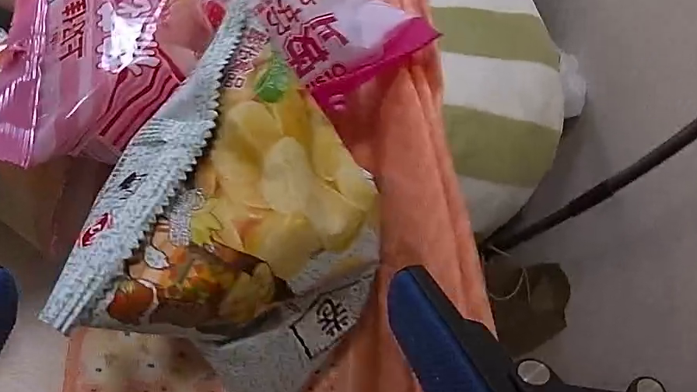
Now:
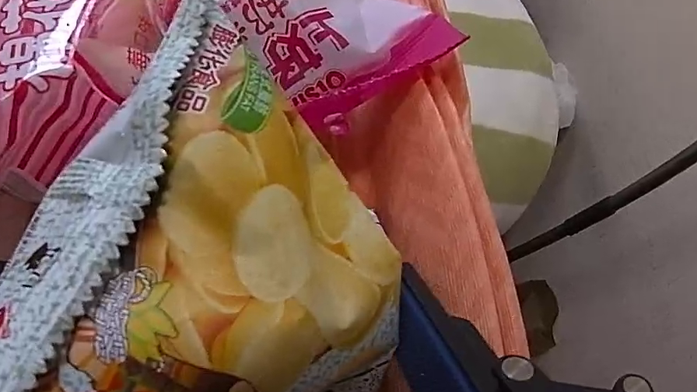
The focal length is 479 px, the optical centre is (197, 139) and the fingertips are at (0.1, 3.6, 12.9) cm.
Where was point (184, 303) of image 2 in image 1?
[227, 211]
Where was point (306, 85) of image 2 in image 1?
[316, 74]
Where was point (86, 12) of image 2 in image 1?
[160, 18]
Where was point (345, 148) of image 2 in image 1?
[346, 121]
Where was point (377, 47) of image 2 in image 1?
[371, 43]
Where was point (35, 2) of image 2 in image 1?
[123, 9]
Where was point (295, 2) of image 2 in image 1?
[307, 10]
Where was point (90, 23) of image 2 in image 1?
[162, 25]
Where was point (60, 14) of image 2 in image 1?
[144, 19]
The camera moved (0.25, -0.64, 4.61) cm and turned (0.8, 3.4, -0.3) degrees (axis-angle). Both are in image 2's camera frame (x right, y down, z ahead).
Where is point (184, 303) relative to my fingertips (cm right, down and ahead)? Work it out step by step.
Match in image 1: (227, 211)
Lens distortion: small
Corrected for the turn = (227, 211) rotated by (-0.8, -3.4, 0.3) degrees = (198, 218)
Disparity in y = 218 − 303 = -85 px
Pixels from centre = 218 − 139 = 79 px
Depth = (focal length × move down − pixels from centre × move ahead) / disparity = (479 × (-0.64) − 79 × 4.61) / (-85) = (-306.56 − 364.19) / (-85) = -670.75 / (-85) = 7.9 cm
Right of the camera = (x − centre x) × depth / focal length = (184 − 197) × 7.9 / 479 = -0.2 cm
Down from the camera = (y − centre y) × depth / focal length = (303 − 139) × 7.9 / 479 = 2.7 cm
Offset = (right, down, depth) − fingertips = (-0.2, 2.7, 7.9) − (0.1, 3.6, 12.9) = (-0.3, -0.9, -5.0) cm
Between the fingers? no
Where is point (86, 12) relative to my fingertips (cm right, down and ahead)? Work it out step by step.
Match in image 1: (160, 18)
Lens distortion: too large to triangulate
Estimated depth ≈ 11.8 cm
Right of the camera ≈ -2.9 cm
Down from the camera ≈ -3.3 cm
Offset = (right, down, depth) − fingertips = (-2.9, -3.3, 11.8) − (0.1, 3.6, 12.9) = (-3.0, -6.9, -1.1) cm
Between the fingers? no
